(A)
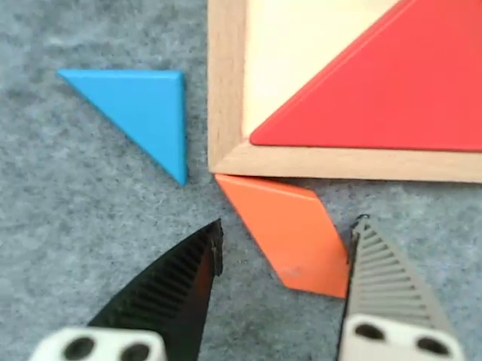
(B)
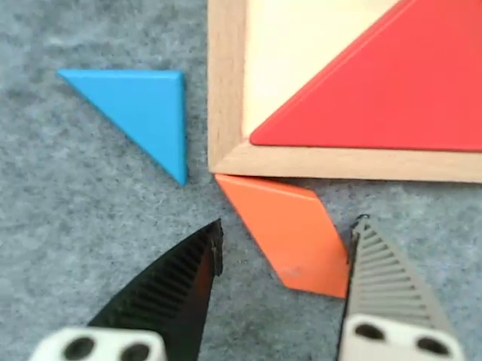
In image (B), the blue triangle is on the left.
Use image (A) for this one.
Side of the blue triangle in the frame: left.
